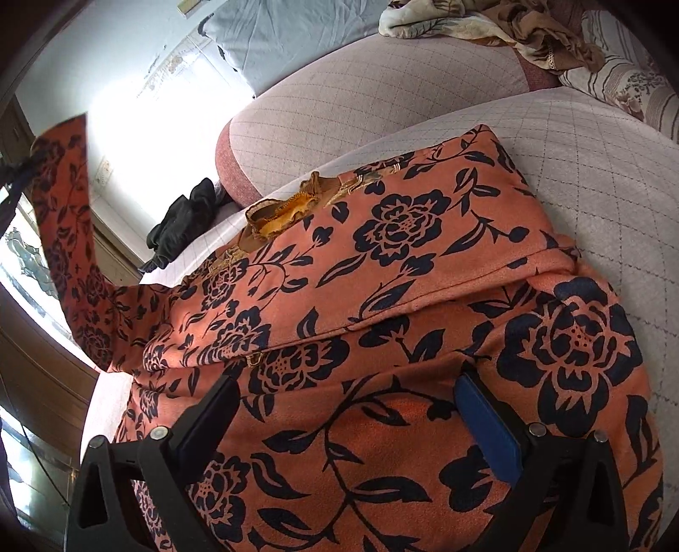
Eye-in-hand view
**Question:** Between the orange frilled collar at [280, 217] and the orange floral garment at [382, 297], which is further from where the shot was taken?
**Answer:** orange frilled collar

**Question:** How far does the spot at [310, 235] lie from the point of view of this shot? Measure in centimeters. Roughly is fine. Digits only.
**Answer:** 22

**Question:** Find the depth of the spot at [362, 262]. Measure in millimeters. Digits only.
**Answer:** 166

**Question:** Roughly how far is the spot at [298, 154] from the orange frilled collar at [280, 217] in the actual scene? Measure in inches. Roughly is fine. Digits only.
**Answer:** 9

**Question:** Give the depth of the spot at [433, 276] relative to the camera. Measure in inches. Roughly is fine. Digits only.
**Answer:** 5

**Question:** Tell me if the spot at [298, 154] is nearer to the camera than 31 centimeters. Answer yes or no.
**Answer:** No.

